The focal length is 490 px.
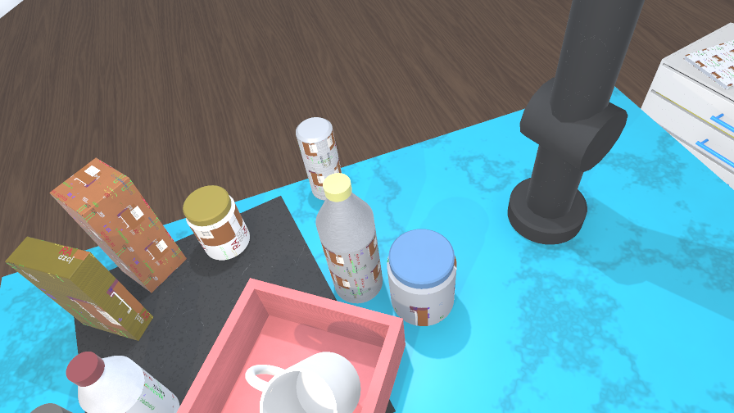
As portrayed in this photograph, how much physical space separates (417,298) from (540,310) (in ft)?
0.581

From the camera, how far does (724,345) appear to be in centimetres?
57.6

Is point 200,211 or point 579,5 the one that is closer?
point 579,5

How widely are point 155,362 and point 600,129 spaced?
0.610 meters

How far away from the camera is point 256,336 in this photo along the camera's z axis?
2.080 feet

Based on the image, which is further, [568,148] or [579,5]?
[568,148]

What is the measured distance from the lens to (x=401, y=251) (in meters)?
0.575

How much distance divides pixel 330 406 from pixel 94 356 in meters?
0.247

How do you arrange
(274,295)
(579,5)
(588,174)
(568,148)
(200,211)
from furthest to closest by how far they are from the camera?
(588,174) > (200,211) > (274,295) > (568,148) > (579,5)

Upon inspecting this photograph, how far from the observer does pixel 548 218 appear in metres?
0.673

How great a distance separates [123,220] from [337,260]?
0.276m

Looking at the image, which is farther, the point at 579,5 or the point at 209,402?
the point at 209,402

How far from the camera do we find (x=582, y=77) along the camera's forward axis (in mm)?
494

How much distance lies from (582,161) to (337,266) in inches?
12.14

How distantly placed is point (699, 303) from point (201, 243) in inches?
26.11

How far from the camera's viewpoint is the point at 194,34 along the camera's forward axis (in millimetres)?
2671

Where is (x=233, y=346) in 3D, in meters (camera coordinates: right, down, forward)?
(-0.159, 0.166, 0.578)

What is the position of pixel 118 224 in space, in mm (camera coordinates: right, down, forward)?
(-310, 22, 606)

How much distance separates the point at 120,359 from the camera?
1.667ft

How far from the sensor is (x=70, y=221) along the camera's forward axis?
188.7cm

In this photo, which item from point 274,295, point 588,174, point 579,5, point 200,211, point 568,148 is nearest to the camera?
point 579,5

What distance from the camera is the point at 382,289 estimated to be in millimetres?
668

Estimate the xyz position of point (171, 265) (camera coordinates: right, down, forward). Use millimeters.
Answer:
(-286, 86, 711)
